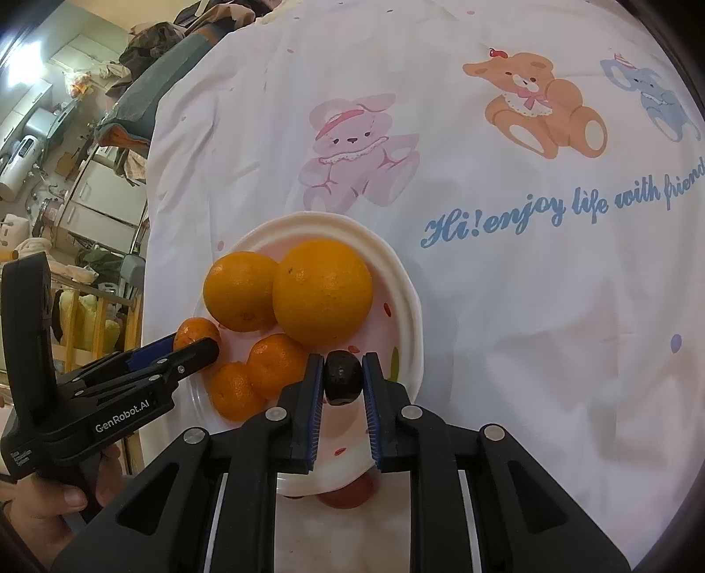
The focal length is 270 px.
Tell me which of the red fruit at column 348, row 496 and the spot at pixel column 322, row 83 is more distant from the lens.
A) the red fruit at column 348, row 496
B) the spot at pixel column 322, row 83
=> B
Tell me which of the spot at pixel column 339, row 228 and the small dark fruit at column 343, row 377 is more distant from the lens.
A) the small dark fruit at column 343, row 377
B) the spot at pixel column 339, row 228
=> B
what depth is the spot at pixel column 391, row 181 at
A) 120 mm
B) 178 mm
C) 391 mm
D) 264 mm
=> B
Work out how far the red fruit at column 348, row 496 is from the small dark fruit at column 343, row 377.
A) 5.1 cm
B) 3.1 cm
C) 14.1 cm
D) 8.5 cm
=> D
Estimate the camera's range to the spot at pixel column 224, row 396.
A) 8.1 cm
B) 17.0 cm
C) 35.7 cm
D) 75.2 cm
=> B
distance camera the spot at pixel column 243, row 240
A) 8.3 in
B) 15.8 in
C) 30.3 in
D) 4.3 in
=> A
